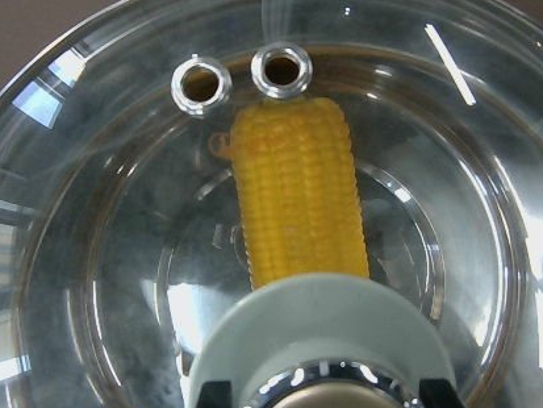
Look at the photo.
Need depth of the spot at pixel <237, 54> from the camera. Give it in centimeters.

20.8 cm

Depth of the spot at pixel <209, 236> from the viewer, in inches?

10.7 in

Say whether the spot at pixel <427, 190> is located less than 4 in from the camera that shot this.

no

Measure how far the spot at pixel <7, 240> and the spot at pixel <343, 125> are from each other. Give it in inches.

4.9 in

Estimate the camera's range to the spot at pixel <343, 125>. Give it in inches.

9.1 in

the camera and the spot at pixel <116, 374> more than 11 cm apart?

yes

